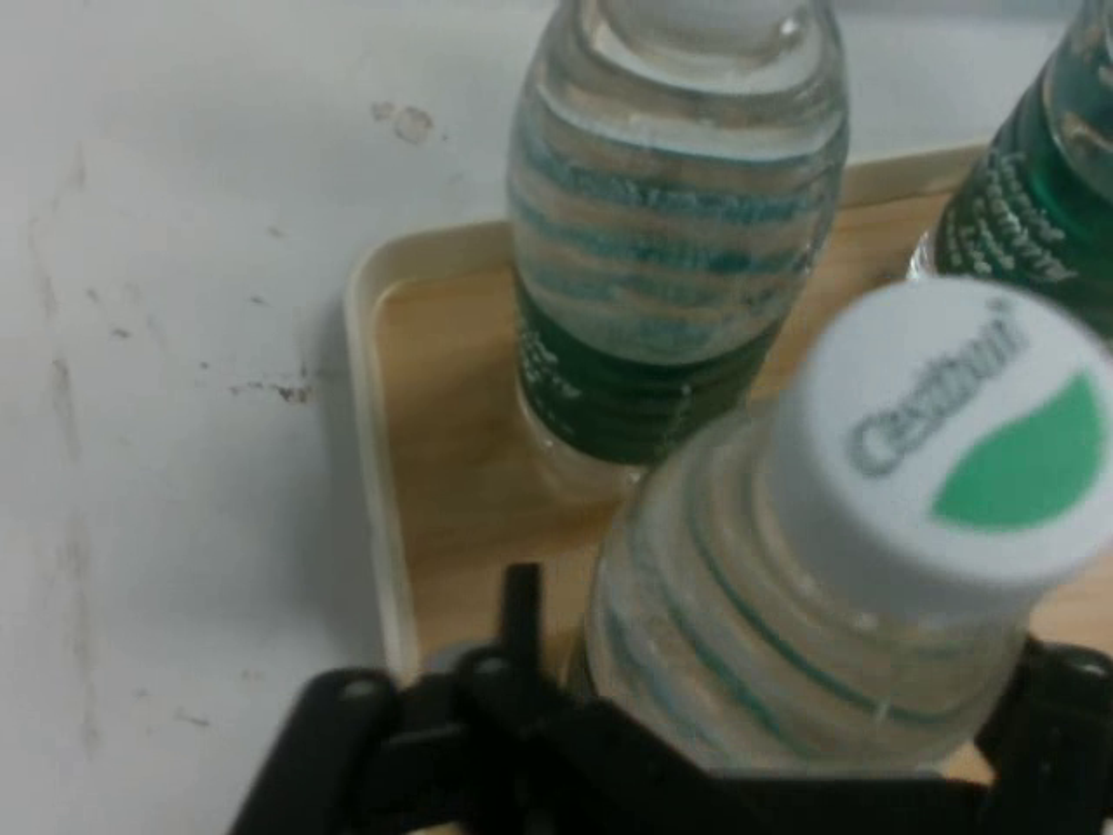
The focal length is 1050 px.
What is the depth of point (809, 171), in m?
0.17
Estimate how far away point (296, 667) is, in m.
0.28
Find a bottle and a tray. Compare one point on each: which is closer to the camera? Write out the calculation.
Bottle: at (679, 146), depth: about 15.9 cm
Tray: at (461, 500), depth: about 29.0 cm
Compare the depths: 15.9 < 29.0
Closer: bottle
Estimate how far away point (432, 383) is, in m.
0.30
